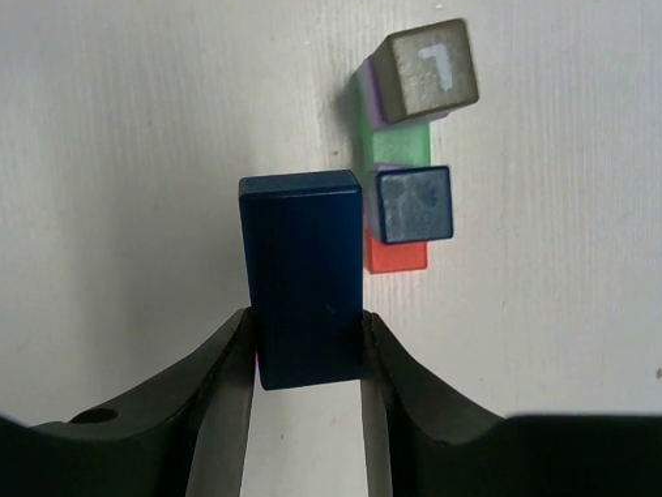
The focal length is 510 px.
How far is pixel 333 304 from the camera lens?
0.446 ft

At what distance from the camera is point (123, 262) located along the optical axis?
0.267m

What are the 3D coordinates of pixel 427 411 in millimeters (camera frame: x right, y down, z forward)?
(15, 25, 78)

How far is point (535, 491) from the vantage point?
34 mm

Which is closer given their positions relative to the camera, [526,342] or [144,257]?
[144,257]

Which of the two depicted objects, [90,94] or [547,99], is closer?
[90,94]

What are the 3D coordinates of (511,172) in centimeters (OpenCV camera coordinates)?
(9.8, -4.1, 28.0)

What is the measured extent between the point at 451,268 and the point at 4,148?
0.239 meters

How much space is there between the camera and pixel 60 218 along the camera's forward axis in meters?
0.261

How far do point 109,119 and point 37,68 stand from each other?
0.040 metres

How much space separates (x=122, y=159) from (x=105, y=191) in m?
0.018

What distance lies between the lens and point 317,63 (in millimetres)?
262

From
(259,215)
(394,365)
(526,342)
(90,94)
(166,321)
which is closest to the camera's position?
(394,365)

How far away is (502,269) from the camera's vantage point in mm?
287

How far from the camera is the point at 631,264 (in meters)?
0.294

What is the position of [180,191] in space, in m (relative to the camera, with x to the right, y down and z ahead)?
(-0.077, -0.029, 0.265)

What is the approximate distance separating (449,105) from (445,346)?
0.154m

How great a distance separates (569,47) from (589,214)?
0.298 ft

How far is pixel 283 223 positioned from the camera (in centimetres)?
12.5

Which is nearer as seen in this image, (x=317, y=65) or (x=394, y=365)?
(x=394, y=365)

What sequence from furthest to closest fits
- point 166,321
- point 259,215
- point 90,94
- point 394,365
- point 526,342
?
1. point 526,342
2. point 166,321
3. point 90,94
4. point 259,215
5. point 394,365

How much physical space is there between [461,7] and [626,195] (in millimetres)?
139

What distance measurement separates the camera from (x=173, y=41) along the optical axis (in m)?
0.254
